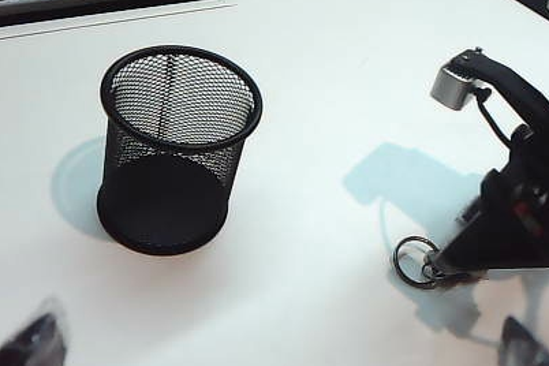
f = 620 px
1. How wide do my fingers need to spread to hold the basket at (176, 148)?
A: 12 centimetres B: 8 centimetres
B
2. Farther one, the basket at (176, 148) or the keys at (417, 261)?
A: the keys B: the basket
A
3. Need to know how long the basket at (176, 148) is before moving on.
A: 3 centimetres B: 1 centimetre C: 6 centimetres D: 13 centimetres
D
